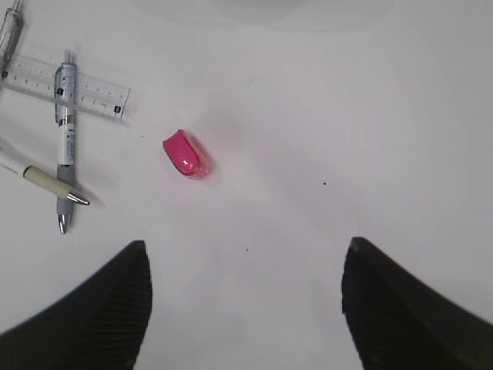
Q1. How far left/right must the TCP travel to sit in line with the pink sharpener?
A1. Roughly 3.9 cm to the left for the pink sharpener.

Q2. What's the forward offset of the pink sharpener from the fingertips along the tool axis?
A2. Around 15.4 cm forward.

